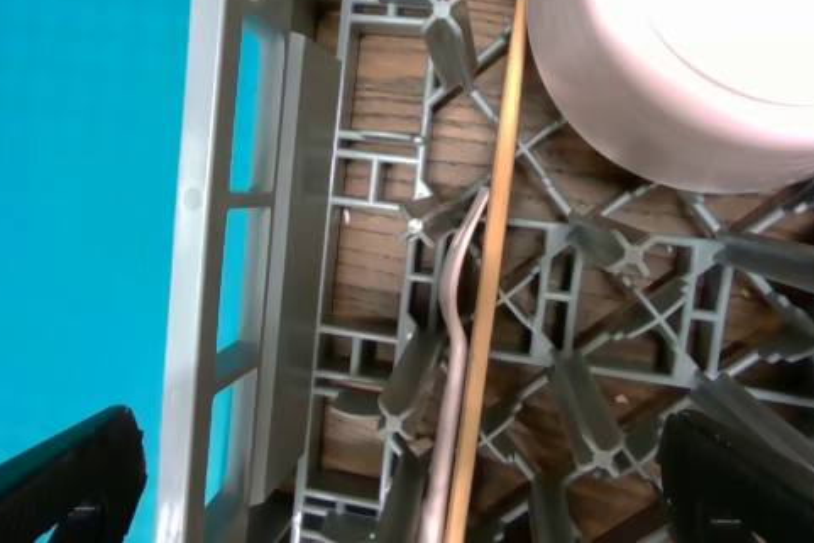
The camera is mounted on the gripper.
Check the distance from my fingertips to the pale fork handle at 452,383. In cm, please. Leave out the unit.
9.5
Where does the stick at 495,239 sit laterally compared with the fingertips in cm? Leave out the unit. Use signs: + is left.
-3.0
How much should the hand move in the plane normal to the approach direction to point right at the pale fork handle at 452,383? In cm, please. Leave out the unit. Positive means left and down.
-1.7, 5.2
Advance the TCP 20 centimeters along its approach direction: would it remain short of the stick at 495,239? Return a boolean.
false
